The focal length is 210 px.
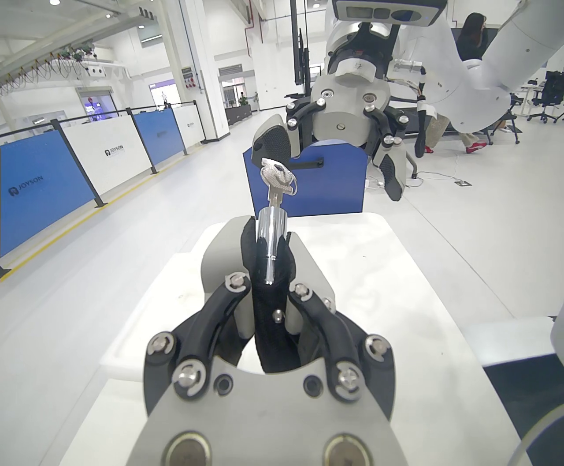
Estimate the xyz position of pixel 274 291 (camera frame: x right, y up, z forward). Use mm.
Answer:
(2, -28, 109)

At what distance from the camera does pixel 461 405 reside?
246 millimetres

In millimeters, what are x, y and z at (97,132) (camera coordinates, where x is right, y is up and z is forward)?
(-2562, 1542, 2971)

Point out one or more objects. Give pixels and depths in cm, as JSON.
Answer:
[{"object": "lock", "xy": [269, 237], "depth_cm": 12.1}, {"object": "key", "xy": [276, 175], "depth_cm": 14.3}]

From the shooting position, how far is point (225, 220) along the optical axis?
81.50 inches

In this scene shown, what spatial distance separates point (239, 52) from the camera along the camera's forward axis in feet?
19.82

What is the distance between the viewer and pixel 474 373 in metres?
0.27

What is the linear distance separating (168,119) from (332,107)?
5.50 m

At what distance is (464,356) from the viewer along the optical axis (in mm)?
295

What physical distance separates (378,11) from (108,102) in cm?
737.9

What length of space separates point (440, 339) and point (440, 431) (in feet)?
0.44

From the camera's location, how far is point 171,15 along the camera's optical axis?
3957 mm

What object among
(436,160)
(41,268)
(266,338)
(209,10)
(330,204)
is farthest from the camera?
(209,10)

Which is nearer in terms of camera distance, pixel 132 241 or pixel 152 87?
pixel 132 241

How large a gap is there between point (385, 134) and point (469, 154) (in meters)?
3.77

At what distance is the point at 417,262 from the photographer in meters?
1.29

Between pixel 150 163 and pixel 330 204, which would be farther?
pixel 150 163

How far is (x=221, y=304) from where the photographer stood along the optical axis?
0.276ft
